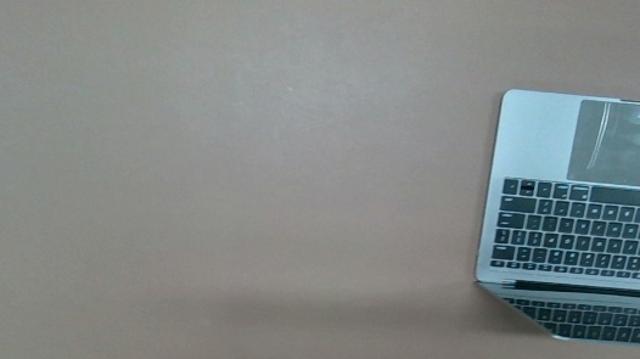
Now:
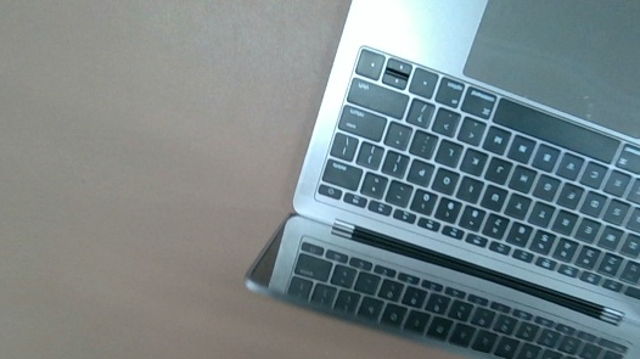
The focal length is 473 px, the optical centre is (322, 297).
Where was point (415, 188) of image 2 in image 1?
[549, 249]
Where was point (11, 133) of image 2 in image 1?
[300, 272]
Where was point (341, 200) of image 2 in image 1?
[504, 267]
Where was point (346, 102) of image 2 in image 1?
[499, 210]
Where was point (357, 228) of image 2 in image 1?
[517, 281]
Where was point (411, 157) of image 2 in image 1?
[544, 232]
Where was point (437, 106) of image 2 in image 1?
[554, 200]
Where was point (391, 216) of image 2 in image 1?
[536, 269]
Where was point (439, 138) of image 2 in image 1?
[559, 218]
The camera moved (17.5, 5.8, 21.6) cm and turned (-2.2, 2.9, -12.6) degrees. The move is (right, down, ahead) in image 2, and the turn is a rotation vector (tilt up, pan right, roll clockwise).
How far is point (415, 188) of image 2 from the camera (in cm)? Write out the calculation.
Same point in image 1: (549, 249)
Lens distortion: small
With the camera's turn undone = (549, 249) rotated by (2.2, -2.9, 12.6) degrees = (528, 279)
Parallax in x = 528 − 415 = 113 px
Pixels from centre = 528 − 322 = 206 px
Depth = (focal length × move right − pixels from centre × move ahead) / parallax = (473 × 17.5 − 206 × 21.6) / 113 = (8277.5 − 4449.6) / 113 = 3827.9 / 113 = 33.9 cm
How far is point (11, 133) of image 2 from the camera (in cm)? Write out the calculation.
Same point in image 1: (300, 272)
Lens distortion: small
With the camera's turn undone = (300, 272) rotated by (2.2, -2.9, 12.6) degrees = (284, 247)
Parallax in x = 284 − 11 = 273 px
Pixels from centre = 284 − 322 = -38 px
Depth = (focal length × move right − pixels from centre × move ahead) / parallax = (473 × 17.5 − (-38) × 21.6) / 273 = (8277.5 − (-820.8)) / 273 = 9098.3 / 273 = 33.3 cm
